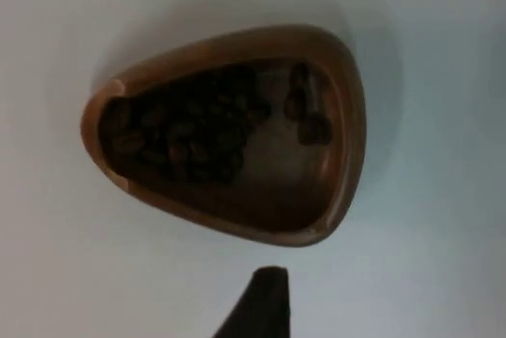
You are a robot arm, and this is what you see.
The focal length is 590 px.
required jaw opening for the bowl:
7 centimeters
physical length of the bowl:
10 centimeters
